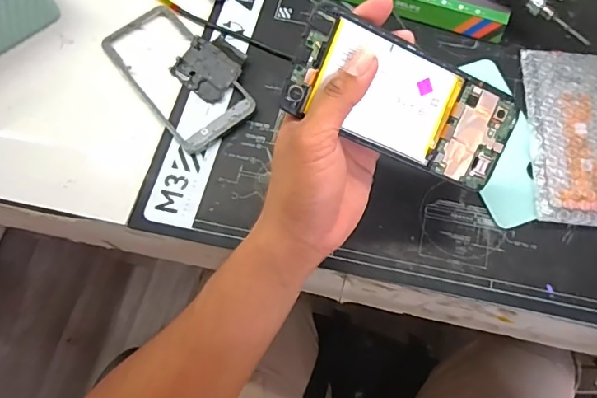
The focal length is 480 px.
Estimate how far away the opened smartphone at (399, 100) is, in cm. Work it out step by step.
Edges: (298, 55), (506, 142)
True size parallel to the image plane ≈ 15.2 cm
Size in pixels = √((506 - 298)² + (142 - 55)²) = 225 px
Depth = focal length × true size / size in pixels = 480 × 15.2 / 225 = 32.4 cm
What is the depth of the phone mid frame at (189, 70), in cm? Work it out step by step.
Edges: (139, 15), (231, 132)
True size parallel to the image plane ≈ 13.9 cm
Size in pixels = √((231 - 139)² + (132 - 15)²) = 149 px
Depth = focal length × true size / size in pixels = 480 × 13.9 / 149 = 44.8 cm
